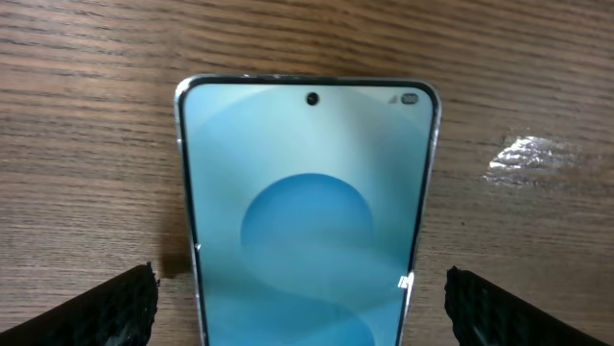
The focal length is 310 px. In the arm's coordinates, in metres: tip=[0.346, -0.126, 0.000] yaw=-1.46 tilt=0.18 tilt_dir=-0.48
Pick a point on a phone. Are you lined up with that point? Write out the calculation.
Phone: at (308, 148)
Spot straight below the gripper: (303, 277)
Error right in the picture ~ 0.001 m
Error up in the picture ~ 0.042 m
Picture right, in the arm's axes = (cos(yaw), sin(yaw)) = (cos(-1.46), sin(-1.46)) = (0.111, -0.994)
Picture up, in the arm's axes = (-sin(yaw), cos(yaw)) = (0.994, 0.111)
Move = error right * picture right + error up * picture up = 0.001 * (0.111, -0.994) + 0.042 * (0.994, 0.111) = (0.042, 0.004) m
Target = tip + move = (0.346, -0.126) + (0.042, 0.004) = (0.388, -0.122) m
Distance to move = sqrt(0.042**2 + 0.004**2) = 0.042 m
Lined up (within 0.02 m)? 0.042 >= 0.02, so no
